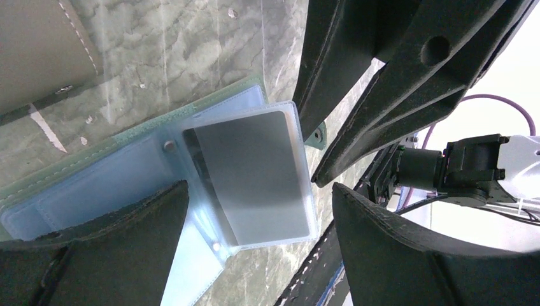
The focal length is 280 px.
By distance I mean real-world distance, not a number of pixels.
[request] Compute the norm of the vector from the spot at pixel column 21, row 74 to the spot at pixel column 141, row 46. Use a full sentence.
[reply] Going straight from the spot at pixel column 21, row 74 to the spot at pixel column 141, row 46 covers 0.053 metres.
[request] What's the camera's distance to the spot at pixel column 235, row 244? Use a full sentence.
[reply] The estimated depth of the spot at pixel column 235, row 244 from the camera is 0.174 metres.
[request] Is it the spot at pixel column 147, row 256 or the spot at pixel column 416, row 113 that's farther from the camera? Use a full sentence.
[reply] Out of the spot at pixel column 147, row 256 and the spot at pixel column 416, row 113, the one further from the camera is the spot at pixel column 416, row 113.
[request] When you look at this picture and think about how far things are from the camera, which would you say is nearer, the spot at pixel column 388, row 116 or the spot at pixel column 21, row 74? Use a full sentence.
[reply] Of the spot at pixel column 388, row 116 and the spot at pixel column 21, row 74, the camera is closer to the spot at pixel column 21, row 74.
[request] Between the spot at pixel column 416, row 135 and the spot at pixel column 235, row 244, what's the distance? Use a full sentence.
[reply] The straight-line distance between the spot at pixel column 416, row 135 and the spot at pixel column 235, row 244 is 0.468 metres.
